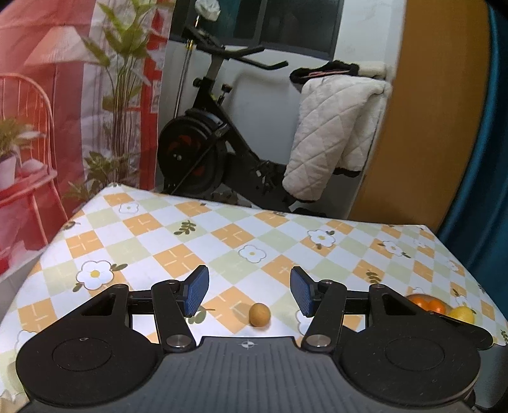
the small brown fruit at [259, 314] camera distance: 25 cm
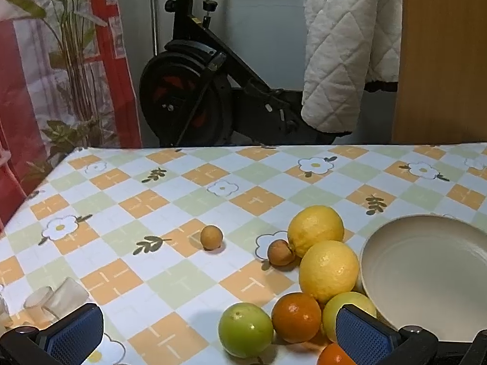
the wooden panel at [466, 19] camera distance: 51 cm
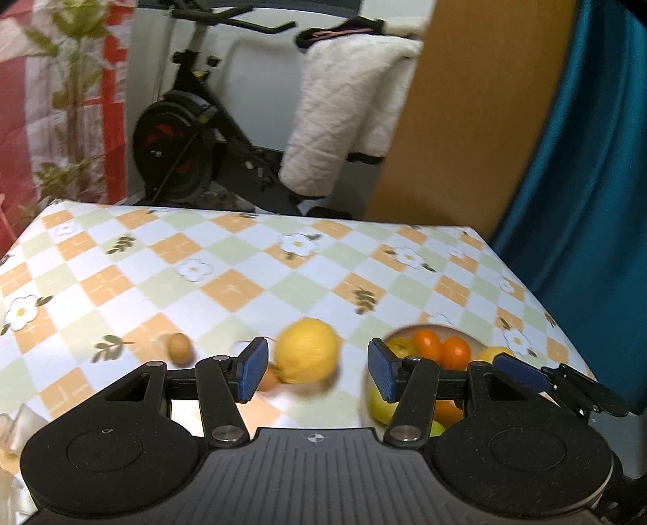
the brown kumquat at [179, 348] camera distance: 24 cm
